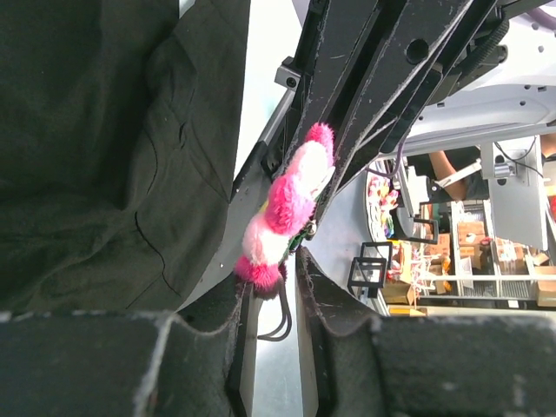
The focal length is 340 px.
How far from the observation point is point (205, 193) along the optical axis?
340 mm

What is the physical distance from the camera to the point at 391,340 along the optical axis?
3.2cm

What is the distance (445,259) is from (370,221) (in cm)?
383.1

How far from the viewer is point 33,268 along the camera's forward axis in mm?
192

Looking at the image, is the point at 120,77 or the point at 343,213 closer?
the point at 120,77

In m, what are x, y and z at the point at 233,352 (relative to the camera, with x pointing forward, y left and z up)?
(0.065, 0.009, -0.027)

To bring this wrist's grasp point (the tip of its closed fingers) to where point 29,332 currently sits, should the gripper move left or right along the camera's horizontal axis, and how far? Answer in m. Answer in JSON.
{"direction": "left", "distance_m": 0.023}

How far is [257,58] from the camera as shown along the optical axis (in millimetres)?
468

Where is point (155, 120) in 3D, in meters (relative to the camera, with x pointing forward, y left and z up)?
(0.264, 0.098, 0.071)

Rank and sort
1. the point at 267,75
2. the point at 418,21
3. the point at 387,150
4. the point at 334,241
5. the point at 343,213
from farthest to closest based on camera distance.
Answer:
the point at 343,213, the point at 334,241, the point at 267,75, the point at 387,150, the point at 418,21

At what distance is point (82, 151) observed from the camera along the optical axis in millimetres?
231

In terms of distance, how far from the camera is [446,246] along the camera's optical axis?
165.11 inches

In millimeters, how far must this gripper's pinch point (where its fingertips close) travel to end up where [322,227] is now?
469

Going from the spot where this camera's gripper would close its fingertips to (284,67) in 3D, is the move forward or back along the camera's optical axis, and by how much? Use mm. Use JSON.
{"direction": "forward", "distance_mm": 38}

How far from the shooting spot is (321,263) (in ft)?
1.939

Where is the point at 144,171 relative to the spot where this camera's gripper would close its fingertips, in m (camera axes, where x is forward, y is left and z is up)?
(0.096, 0.097, 0.046)

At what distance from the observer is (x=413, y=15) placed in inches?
4.86

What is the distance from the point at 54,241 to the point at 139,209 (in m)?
0.081

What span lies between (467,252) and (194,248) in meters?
4.521

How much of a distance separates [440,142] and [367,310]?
76.7 cm

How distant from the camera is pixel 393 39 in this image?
4.98 inches

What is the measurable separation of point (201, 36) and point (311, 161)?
0.311 m

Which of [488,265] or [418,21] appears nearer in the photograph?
[418,21]

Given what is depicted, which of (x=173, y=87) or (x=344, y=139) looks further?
(x=173, y=87)

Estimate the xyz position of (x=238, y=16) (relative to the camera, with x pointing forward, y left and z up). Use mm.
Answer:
(417, 53, 240)

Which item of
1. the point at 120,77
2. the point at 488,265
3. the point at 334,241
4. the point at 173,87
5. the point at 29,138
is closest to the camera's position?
the point at 29,138

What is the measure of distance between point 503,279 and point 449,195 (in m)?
3.129
